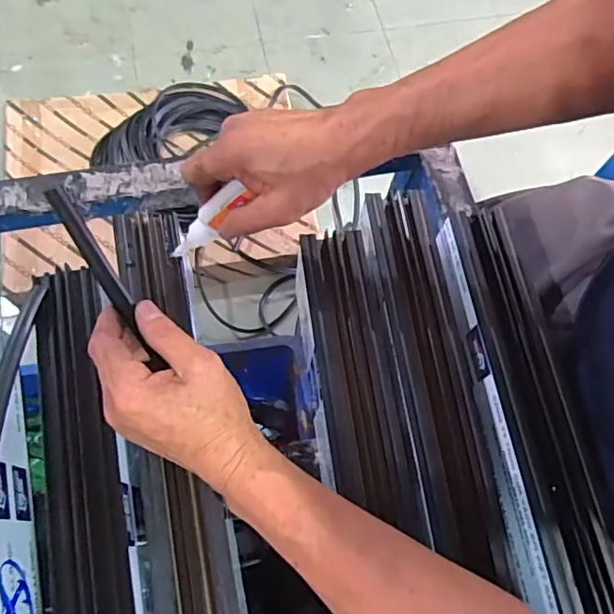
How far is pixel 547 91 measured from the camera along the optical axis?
338mm

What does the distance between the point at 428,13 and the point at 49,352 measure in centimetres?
186.0

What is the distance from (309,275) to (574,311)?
0.958ft

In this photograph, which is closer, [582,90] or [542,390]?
[582,90]

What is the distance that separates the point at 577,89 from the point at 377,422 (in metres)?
0.265

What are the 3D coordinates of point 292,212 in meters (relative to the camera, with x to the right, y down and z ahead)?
(-0.010, -0.066, 0.388)

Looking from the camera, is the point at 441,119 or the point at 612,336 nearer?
the point at 441,119

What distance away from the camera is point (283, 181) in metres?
0.376

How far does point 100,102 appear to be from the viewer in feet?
5.124

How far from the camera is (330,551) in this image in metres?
0.320

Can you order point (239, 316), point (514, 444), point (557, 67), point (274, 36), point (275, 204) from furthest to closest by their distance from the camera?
point (274, 36) > point (239, 316) > point (514, 444) > point (275, 204) > point (557, 67)

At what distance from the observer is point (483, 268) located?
462mm

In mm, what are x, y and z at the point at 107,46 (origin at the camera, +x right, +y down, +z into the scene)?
(-638, -834, 1775)

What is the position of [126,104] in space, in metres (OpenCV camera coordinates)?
(-0.510, -0.573, 1.565)

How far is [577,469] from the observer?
42.2cm

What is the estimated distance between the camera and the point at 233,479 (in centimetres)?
34.9

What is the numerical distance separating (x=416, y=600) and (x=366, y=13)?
1958mm

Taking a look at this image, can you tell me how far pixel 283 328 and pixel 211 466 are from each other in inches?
41.19

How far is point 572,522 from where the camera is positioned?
406 mm

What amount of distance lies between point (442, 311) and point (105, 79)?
5.313ft

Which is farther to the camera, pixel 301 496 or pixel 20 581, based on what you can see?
pixel 20 581

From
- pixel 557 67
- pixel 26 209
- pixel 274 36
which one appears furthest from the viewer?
pixel 274 36

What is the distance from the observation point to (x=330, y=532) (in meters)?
0.323
